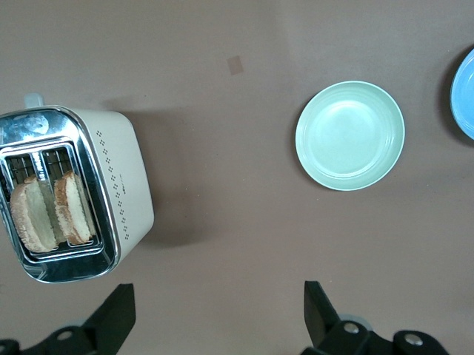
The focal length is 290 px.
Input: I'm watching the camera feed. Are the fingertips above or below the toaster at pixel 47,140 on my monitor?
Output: Below.
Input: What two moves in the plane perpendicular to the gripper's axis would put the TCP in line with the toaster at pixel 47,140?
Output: Left by 9.5 inches and up by 3.8 inches.
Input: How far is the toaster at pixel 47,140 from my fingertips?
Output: 13.4 inches.
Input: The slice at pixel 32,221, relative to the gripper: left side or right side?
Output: Left.
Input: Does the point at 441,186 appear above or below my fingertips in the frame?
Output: Above.
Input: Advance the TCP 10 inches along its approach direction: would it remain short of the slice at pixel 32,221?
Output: No.
